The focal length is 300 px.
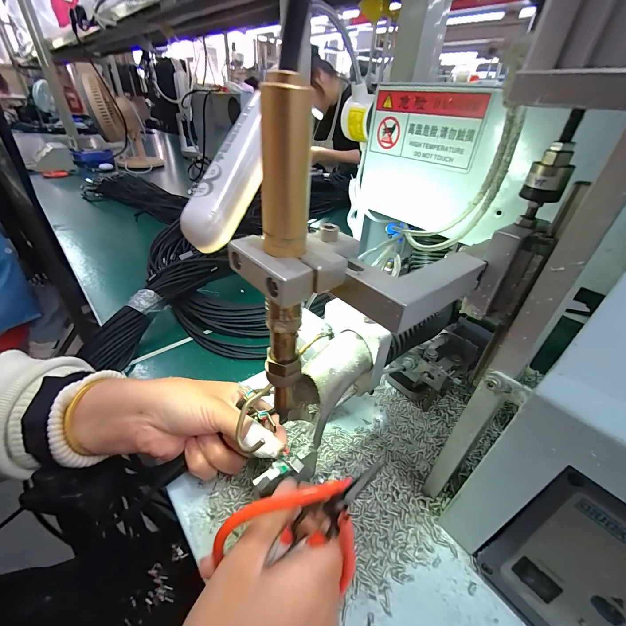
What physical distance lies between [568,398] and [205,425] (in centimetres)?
20.9

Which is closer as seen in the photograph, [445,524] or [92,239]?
[445,524]

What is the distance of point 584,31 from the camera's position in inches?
3.81

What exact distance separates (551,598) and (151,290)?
1.484ft

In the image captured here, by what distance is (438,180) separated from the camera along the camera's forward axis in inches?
9.49

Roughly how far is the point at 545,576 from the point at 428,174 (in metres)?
0.276

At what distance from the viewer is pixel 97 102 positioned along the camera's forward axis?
1214 millimetres

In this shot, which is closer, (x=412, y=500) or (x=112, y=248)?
(x=412, y=500)

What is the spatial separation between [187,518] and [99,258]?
160.5 centimetres

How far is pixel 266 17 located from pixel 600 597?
1.044 meters

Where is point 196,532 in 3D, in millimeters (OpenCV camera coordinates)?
(-82, 154, 211)

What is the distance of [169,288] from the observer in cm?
40.8

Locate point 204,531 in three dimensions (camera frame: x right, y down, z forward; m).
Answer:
(-0.077, 0.154, 0.212)

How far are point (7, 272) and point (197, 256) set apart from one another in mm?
1258

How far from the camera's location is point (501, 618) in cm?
18.6

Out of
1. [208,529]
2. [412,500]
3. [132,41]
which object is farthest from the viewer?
[132,41]

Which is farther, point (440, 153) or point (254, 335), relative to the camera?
point (254, 335)

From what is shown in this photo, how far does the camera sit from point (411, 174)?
0.845 ft

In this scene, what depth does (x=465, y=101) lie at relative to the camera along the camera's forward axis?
7.98 inches

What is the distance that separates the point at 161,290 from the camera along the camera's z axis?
1.320 ft

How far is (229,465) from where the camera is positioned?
22.8cm

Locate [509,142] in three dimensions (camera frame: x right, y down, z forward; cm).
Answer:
(9.7, -8.5, 14.9)

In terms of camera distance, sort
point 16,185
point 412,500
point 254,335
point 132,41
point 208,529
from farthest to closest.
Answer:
1. point 132,41
2. point 16,185
3. point 254,335
4. point 412,500
5. point 208,529
